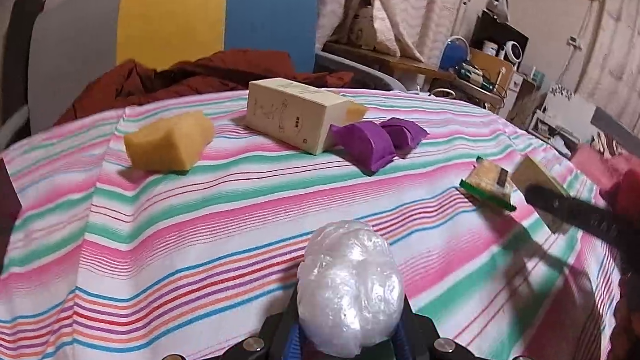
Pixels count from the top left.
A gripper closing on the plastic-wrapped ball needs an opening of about 3.9 centimetres.
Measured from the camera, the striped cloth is 12.0 centimetres away.
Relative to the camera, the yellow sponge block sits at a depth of 16.9 centimetres.
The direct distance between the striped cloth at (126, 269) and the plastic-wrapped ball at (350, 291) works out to 13.2 centimetres.
